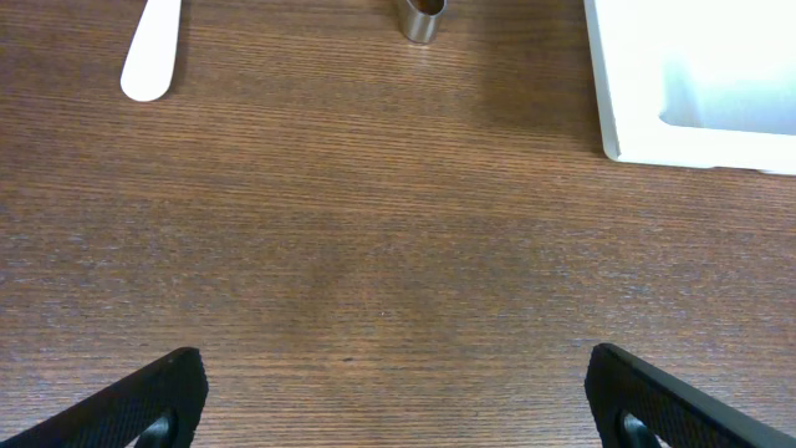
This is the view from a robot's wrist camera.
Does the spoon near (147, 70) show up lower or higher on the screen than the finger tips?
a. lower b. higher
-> b.
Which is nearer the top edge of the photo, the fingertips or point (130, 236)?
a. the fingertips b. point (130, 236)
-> b.
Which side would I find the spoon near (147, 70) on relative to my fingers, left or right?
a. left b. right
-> a.
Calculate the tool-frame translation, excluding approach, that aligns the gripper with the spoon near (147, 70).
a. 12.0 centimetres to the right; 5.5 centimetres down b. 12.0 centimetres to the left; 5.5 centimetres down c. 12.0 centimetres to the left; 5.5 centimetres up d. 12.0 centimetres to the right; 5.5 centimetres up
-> c.
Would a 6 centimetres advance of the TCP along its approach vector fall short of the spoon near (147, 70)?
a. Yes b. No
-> a.
